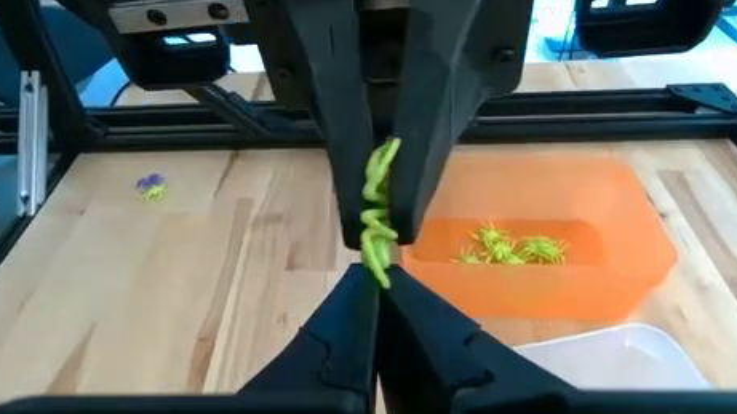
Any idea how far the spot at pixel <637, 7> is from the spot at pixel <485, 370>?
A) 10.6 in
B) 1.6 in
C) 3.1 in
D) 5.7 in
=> D)
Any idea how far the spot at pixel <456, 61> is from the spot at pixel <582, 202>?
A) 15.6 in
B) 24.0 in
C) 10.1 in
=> A)
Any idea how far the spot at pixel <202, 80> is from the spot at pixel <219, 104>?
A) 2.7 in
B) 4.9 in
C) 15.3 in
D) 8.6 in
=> C)
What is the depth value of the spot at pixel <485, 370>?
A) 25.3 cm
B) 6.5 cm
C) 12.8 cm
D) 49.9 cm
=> B)
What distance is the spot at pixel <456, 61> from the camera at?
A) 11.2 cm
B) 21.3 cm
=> A)
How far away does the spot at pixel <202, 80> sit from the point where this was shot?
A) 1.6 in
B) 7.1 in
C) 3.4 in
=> B)
